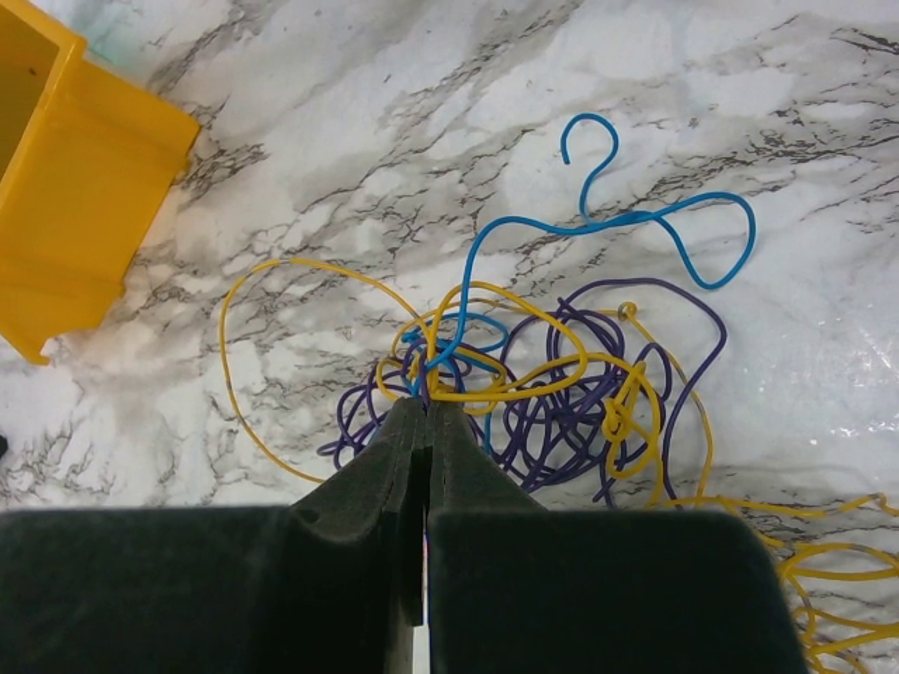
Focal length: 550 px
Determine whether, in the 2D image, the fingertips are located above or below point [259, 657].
above
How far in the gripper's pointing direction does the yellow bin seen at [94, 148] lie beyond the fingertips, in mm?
189
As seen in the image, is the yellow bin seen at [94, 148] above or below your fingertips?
above
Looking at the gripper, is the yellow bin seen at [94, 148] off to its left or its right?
left
